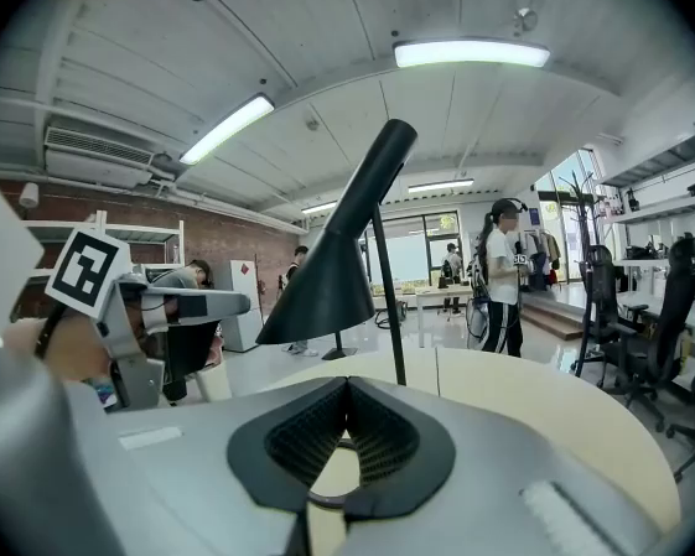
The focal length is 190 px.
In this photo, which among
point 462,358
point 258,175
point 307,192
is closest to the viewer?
point 462,358

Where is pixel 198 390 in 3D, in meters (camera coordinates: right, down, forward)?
(-1.496, 1.111, 1.398)

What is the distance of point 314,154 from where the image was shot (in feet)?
7.29

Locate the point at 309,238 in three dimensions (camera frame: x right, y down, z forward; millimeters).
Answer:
(-951, -988, 4554)

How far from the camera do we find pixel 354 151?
88.70 inches

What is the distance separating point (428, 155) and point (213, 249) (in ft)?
11.70

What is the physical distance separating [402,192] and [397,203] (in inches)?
20.32

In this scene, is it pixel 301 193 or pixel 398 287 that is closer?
pixel 301 193

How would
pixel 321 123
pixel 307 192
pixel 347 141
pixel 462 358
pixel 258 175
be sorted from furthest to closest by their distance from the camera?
pixel 307 192, pixel 258 175, pixel 347 141, pixel 321 123, pixel 462 358

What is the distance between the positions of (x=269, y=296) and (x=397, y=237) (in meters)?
3.19

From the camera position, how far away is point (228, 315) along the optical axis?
0.16 meters

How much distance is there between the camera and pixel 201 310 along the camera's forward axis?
0.14 metres

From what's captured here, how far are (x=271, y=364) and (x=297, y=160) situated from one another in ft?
8.75

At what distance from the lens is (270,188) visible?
2.93 metres

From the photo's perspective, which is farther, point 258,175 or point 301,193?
point 301,193

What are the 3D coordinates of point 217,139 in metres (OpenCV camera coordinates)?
(-1.097, -1.187, 1.201)

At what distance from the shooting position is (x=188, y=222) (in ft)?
7.39

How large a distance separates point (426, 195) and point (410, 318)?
8.805 ft

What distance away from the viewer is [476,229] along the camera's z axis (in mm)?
3570

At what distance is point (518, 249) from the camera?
3.25 meters

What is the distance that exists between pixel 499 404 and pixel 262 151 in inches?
112.27

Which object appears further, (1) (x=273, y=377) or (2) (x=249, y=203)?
(2) (x=249, y=203)

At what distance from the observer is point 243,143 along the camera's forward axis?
5.671ft
